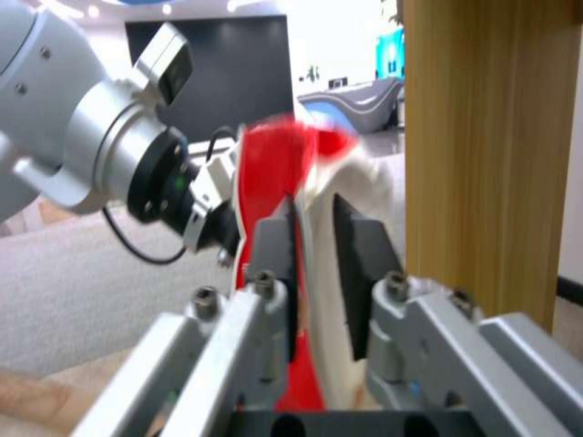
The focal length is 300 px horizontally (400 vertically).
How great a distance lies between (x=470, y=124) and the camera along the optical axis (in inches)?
21.67

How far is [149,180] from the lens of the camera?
0.238 metres

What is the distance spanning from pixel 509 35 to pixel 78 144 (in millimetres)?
691

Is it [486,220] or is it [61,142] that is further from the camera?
[486,220]

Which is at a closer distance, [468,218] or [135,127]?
[135,127]

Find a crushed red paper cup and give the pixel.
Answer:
(273, 170)

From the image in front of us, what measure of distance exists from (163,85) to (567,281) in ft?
3.759

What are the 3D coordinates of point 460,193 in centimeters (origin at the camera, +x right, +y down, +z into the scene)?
(32.5, -3.6, 56.7)

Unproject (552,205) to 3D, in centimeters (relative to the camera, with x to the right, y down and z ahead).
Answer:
(59.9, -2.1, 67.2)

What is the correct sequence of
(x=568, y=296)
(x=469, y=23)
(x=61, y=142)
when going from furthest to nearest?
1. (x=568, y=296)
2. (x=469, y=23)
3. (x=61, y=142)

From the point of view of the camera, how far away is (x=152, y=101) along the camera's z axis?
267mm

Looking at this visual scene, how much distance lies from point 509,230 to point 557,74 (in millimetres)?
257

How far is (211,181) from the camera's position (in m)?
0.251

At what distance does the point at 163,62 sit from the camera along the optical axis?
26.3cm

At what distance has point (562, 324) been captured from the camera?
0.816 meters

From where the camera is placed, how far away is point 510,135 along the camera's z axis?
591 millimetres

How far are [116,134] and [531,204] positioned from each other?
786mm

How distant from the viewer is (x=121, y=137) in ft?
0.791
